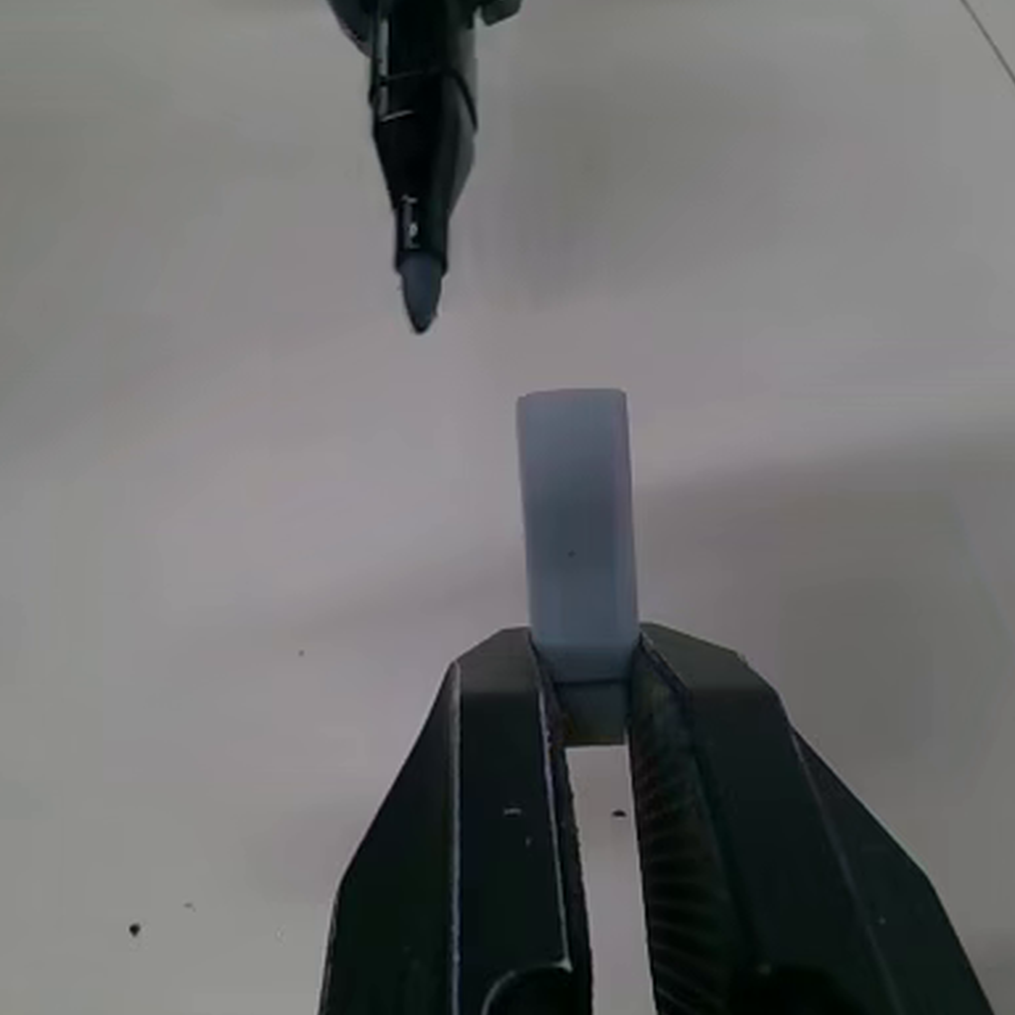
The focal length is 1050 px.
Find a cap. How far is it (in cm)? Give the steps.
Position in the image: (577, 553)
Edges: (570, 389), (589, 684)
Size in the image = sqrt((589 - 570)^2 + (684 - 389)^2) = 296 px
Real size: about 2.7 cm
Depth = focal length * real size / size in the image = 1050 * 2.7 / 296 = 9.6 cm
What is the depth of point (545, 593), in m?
0.09
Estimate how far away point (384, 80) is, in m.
0.12
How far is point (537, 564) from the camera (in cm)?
9.3
